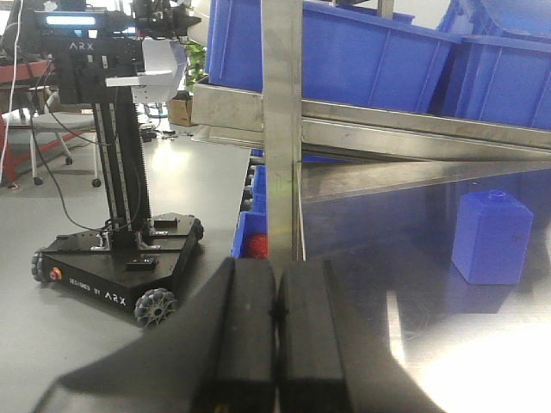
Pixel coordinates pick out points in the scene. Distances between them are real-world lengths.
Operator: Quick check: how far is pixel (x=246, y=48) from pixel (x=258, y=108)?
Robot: 10.6 cm
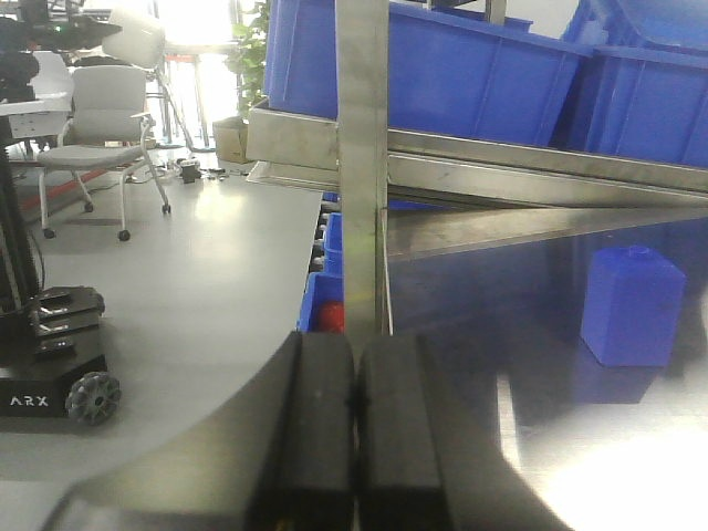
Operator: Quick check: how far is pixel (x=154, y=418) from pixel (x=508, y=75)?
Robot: 111.2 cm
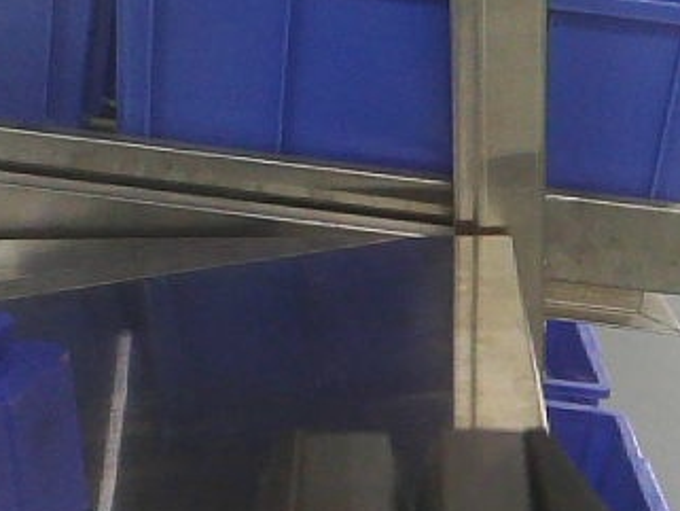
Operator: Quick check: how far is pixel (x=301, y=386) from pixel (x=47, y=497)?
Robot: 15.0 cm
